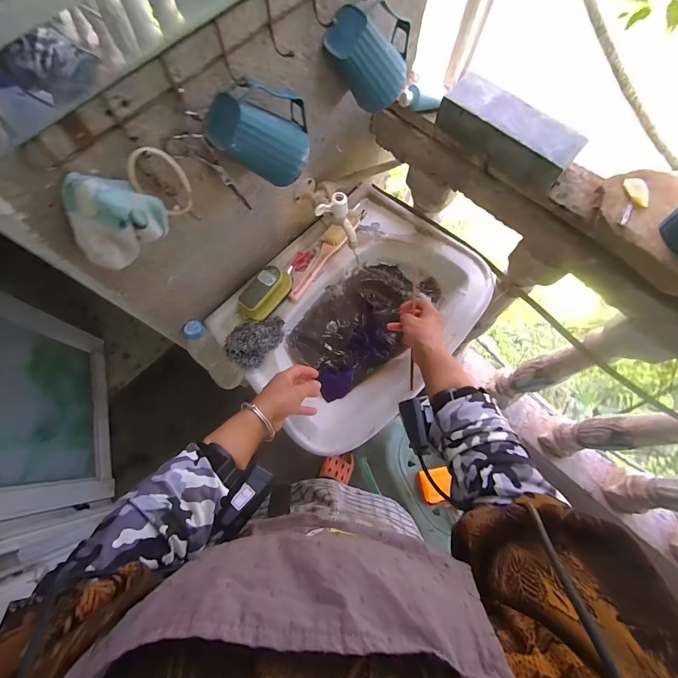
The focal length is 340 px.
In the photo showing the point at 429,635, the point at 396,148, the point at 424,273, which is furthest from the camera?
the point at 424,273

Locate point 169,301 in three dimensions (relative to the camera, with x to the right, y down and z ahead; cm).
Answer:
(-26.6, -5.8, 53.0)

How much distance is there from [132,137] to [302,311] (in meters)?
0.39

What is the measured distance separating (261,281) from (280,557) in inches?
17.90

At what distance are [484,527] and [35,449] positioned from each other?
1183mm

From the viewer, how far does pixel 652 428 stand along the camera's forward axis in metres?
0.69

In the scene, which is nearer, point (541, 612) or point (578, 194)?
point (541, 612)

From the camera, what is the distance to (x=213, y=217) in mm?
476

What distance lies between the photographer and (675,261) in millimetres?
420

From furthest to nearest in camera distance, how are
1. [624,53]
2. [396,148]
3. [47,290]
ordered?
1. [47,290]
2. [624,53]
3. [396,148]

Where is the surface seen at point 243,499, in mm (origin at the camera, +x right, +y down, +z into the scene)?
(-100, 168, 351)

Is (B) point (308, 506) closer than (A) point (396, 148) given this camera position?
Yes

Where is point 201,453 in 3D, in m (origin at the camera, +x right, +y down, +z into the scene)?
(-0.147, 0.121, 0.357)

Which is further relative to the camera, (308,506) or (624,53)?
(624,53)

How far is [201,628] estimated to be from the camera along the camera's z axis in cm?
16.8

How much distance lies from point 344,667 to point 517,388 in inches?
35.06

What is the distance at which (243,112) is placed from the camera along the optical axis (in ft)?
1.12

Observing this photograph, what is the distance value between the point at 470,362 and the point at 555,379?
0.34 meters

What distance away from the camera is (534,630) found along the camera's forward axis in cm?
19.7

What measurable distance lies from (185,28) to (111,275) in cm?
26.8

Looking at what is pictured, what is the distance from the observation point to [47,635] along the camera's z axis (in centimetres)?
19.1

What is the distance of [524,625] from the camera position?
0.662 feet

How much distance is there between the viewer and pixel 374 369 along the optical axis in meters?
0.67
